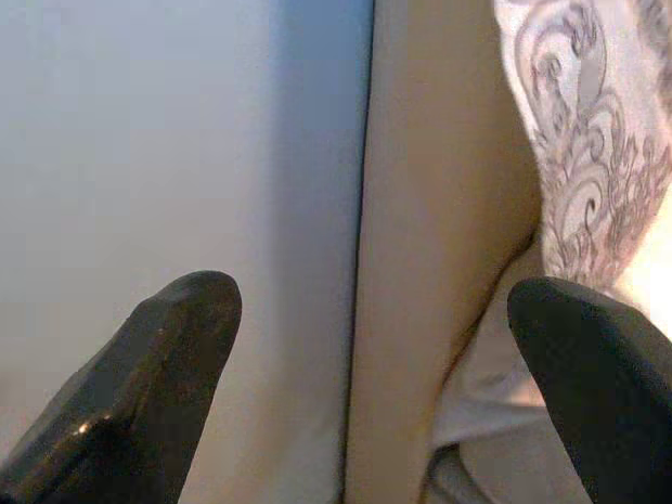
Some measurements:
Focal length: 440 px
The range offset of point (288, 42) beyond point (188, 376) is 10.9 inches.
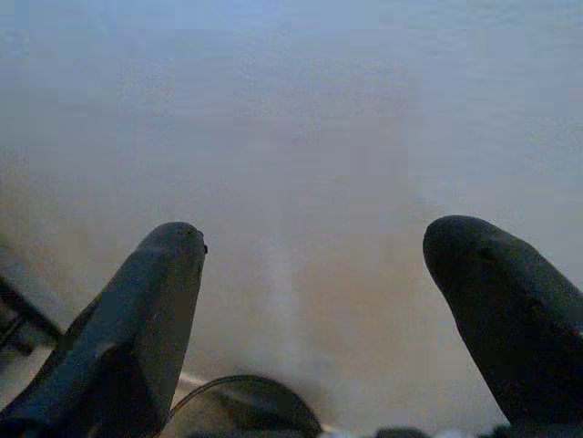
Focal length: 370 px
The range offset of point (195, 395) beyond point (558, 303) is 18.8 inches.
